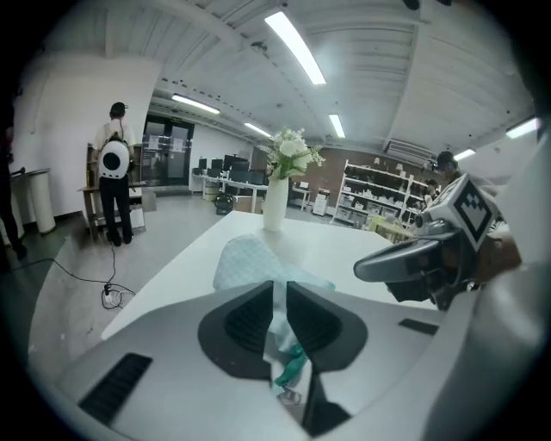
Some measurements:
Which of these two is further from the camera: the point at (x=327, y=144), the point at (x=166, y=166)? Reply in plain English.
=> Looking at the point at (x=327, y=144) and the point at (x=166, y=166), the one further back is the point at (x=327, y=144).
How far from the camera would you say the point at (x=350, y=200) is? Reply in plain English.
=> The estimated depth of the point at (x=350, y=200) from the camera is 3.6 m.
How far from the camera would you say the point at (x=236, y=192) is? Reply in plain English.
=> In this image, the depth of the point at (x=236, y=192) is roughly 3.4 m.
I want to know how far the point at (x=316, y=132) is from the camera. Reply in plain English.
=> In this image, the depth of the point at (x=316, y=132) is roughly 3.7 m.
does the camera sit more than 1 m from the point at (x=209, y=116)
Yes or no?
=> Yes.
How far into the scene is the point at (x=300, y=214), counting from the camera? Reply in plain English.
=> The distance between the camera and the point at (x=300, y=214) comes out to 4.0 m.
